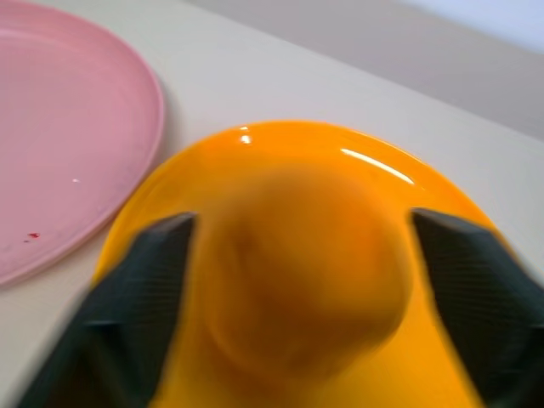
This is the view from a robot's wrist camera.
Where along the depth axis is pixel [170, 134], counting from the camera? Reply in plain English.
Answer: Roughly 19.5 cm.
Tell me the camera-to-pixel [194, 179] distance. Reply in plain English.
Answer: 16.3 cm.
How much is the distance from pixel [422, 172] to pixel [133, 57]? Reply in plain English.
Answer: approx 19.5 cm
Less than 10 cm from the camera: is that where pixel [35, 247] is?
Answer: no
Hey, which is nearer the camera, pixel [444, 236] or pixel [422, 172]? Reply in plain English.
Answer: It's pixel [444, 236].
